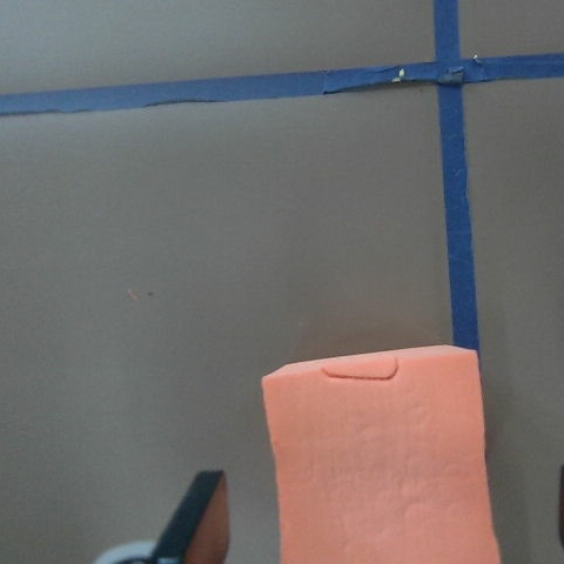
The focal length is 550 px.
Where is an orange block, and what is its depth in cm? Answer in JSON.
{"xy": [378, 434], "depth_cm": 14.9}
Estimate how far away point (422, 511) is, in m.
0.148
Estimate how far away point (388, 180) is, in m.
0.215
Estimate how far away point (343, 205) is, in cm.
21.4
